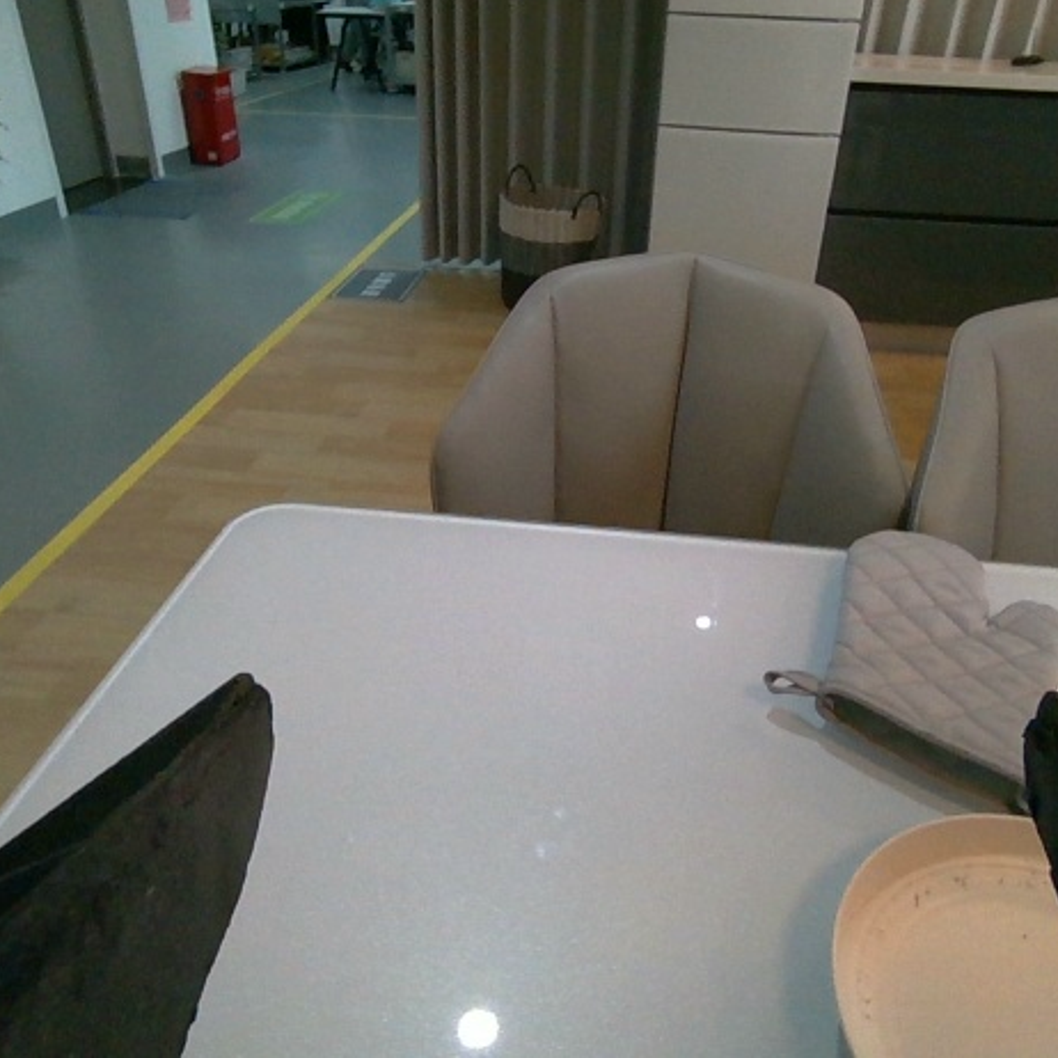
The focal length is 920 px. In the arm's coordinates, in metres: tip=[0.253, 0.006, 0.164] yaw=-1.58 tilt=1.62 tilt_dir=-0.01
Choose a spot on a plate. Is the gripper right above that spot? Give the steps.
Plate: pixel (903, 933)
Where the gripper would land: below the image
Offset right in the image ~ 0.174 m
Offset up in the image ~ 0.230 m
Image right, in the arm's axes = (cos(yaw), sin(yaw)) = (cos(-1.58), sin(-1.58)) = (-0.009, -1.000)
Image up, in the arm's axes = (-sin(yaw), cos(yaw)) = (1.000, -0.009)
Move = offset right * image right + offset up * image up = 0.174 * (-0.009, -1.000) + 0.230 * (1.000, -0.009) = (0.228, -0.176) m
Target = tip + move = (0.253, 0.006) + (0.228, -0.176) = (0.481, -0.170) m
Length of the move = sqrt(0.228**2 + (-0.176)**2) = 0.288 m
Lined up (within 0.02 m)? 0.288 >= 0.02, so no
